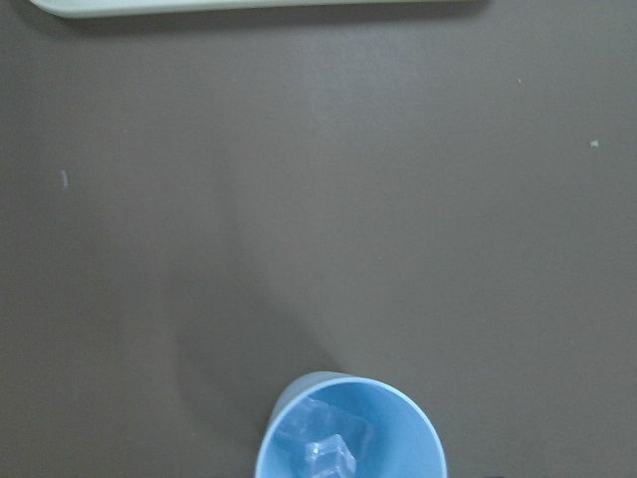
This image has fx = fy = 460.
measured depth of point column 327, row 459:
253 millimeters.
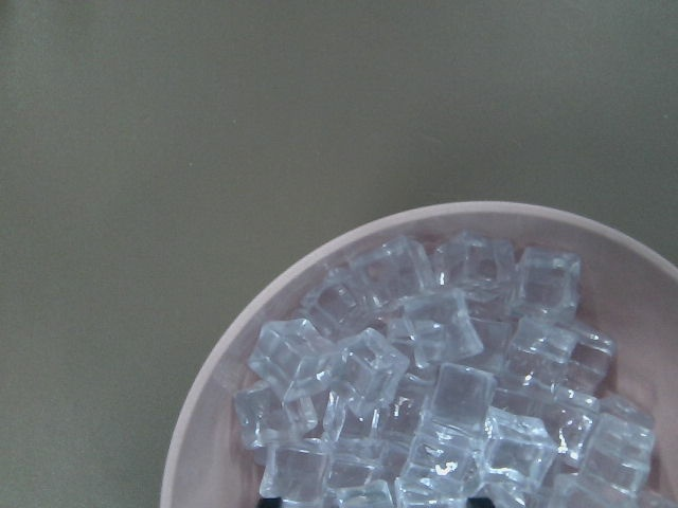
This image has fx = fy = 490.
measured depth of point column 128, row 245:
245 millimeters.
